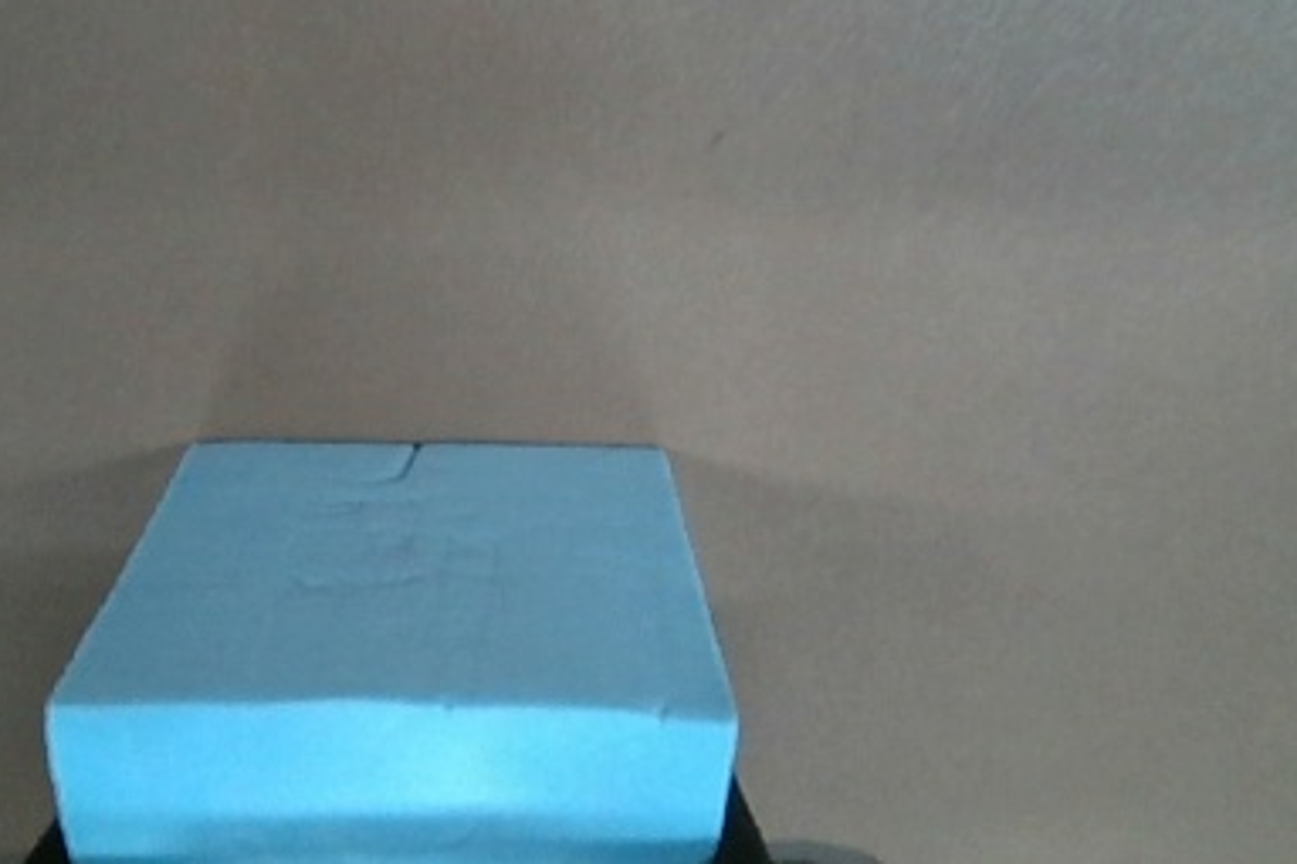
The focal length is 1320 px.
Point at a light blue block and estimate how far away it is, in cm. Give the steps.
Location: (394, 709)
Opposite edges: (52, 770), (729, 770)
Span in pixels = 729 - 52 = 677 px
Physical span: about 6.1 cm
Depth = focal length * physical span / span in pixels = 1320 * 6.1 / 677 = 11.9 cm
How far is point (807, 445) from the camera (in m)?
0.168
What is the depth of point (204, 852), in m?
0.121
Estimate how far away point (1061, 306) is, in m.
0.164
